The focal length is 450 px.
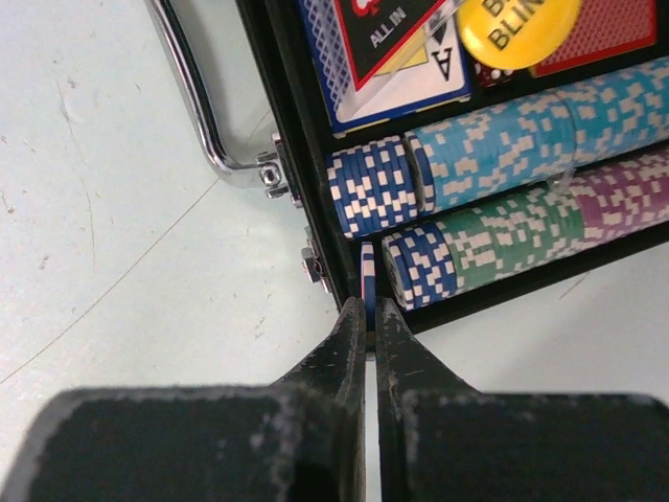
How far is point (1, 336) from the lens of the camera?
9.19 inches

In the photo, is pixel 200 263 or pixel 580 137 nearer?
pixel 580 137

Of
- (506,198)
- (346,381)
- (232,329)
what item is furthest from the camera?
(232,329)

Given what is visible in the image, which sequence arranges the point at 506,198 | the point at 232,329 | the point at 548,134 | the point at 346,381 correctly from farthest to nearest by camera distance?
the point at 232,329
the point at 506,198
the point at 548,134
the point at 346,381

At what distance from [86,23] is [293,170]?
0.106 metres

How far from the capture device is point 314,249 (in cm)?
20.6

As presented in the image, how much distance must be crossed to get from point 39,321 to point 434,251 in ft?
0.644

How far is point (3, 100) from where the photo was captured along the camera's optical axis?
202 mm

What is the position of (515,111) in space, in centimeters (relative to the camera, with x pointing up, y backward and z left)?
(6.1, -19.1, -8.0)

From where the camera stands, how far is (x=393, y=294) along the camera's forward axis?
8.43 inches

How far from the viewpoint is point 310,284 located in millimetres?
246

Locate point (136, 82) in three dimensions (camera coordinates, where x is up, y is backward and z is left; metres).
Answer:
(0.074, -0.206, 0.087)

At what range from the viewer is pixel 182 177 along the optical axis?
8.69 inches

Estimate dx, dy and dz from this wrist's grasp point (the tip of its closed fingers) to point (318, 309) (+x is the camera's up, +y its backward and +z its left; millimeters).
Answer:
(-14, -102, 21)

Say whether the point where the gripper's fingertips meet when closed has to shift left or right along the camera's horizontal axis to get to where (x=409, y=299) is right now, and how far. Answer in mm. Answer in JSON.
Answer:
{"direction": "right", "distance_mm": 22}

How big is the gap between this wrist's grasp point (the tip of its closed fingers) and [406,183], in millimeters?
62

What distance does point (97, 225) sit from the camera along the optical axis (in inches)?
8.77

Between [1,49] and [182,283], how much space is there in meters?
0.123

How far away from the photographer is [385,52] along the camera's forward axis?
0.180 metres

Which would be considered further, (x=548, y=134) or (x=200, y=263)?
(x=200, y=263)

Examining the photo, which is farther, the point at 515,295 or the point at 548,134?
the point at 515,295

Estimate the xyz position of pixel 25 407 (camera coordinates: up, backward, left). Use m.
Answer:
(-0.081, -0.247, 0.160)

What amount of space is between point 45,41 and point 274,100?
0.332ft

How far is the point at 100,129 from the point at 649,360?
36.4cm

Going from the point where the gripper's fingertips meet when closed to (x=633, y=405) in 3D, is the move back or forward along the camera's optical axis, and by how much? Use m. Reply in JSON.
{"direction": "back", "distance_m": 0.117}

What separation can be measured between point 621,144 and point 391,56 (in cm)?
11.5

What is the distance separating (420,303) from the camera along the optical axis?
0.210 meters
